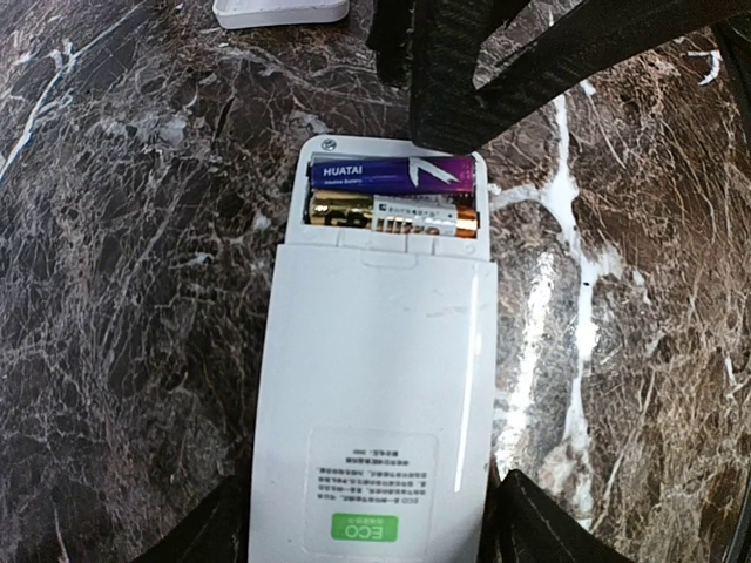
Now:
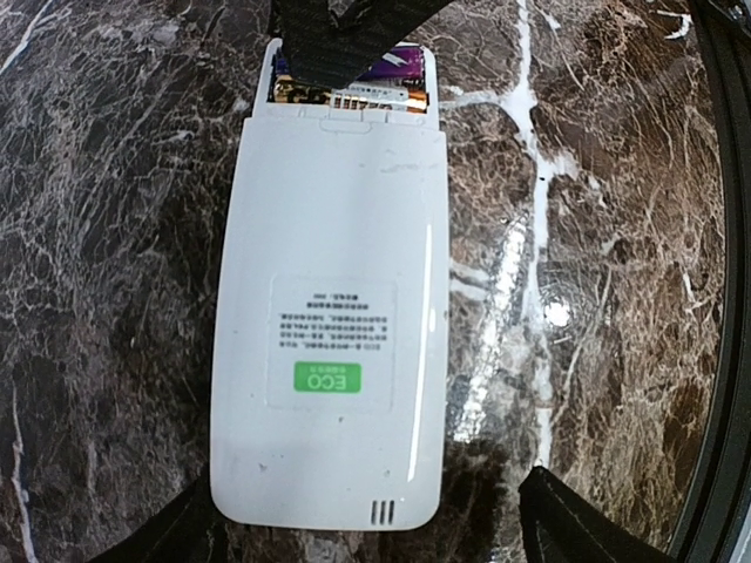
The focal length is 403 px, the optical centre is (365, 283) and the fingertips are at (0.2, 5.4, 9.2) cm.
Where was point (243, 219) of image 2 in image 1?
[279, 368]
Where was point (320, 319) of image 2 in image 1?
[359, 474]
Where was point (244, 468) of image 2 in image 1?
out of view
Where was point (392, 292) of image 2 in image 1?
[433, 447]
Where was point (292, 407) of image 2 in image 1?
[329, 552]
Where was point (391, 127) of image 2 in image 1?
[438, 260]
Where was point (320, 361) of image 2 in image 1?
[358, 513]
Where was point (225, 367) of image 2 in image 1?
[263, 514]
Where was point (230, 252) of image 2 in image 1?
[266, 401]
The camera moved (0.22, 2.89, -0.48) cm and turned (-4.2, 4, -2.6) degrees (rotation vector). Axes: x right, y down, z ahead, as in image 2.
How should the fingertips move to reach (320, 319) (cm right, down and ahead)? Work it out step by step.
In image 1: (359, 474)
Lens distortion: too large to triangulate
Depth by eye ≈ 8.9 cm
Right of the camera = (x − centre x) × depth ÷ focal length = (320 − 365) × 8.9 ÷ 403 = -1.0 cm
Down from the camera = (y − centre y) × depth ÷ focal length = (319 − 283) × 8.9 ÷ 403 = 0.8 cm
From the fingertips = (right, down, depth) − fingertips = (-1.0, 0.8, 8.9) − (0.2, 5.4, 9.2) = (-1.2, -4.6, -0.3) cm
Between the fingers? no
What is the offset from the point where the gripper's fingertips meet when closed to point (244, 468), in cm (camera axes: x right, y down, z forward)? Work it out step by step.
In image 1: out of view, so can't triangulate
Depth by eye ≈ 8.2 cm
Right of the camera ≈ -2.7 cm
Down from the camera ≈ 4.2 cm
From the fingertips = (right, down, depth) − fingertips = (-2.7, 4.2, 8.2) − (0.2, 5.4, 9.2) = (-2.9, -1.2, -1.0) cm
Between the fingers? maybe
